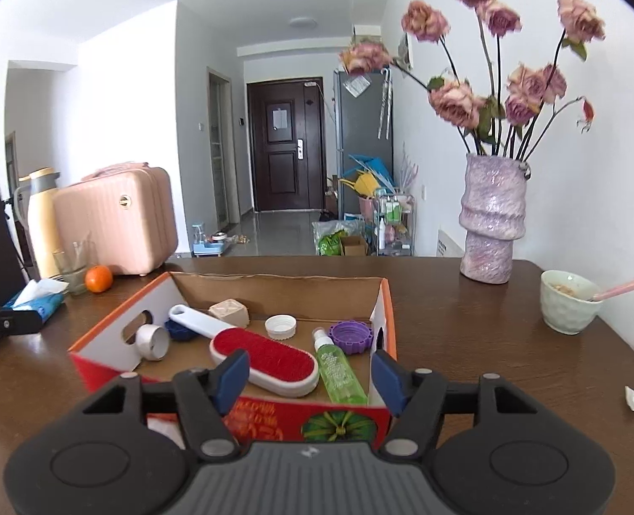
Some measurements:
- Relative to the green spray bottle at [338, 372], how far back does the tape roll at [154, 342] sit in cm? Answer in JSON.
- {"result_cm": 4.5}
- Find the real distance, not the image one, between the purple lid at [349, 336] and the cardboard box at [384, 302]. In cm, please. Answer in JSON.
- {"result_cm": 5.8}
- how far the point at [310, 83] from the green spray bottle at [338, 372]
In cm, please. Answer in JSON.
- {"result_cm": 477.1}
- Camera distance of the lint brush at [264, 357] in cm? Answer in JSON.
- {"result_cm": 30.7}
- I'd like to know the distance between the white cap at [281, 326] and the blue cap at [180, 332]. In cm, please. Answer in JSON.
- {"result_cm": 13.5}
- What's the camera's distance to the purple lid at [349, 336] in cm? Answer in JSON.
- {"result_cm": 35.8}
